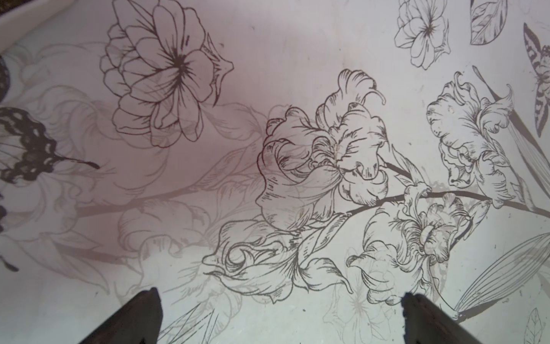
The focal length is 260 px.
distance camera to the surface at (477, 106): 0.195m
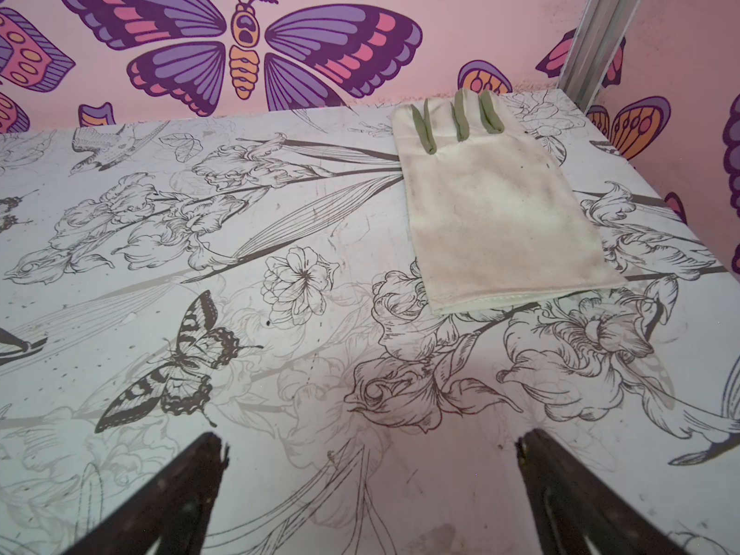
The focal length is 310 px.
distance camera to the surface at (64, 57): 0.350m
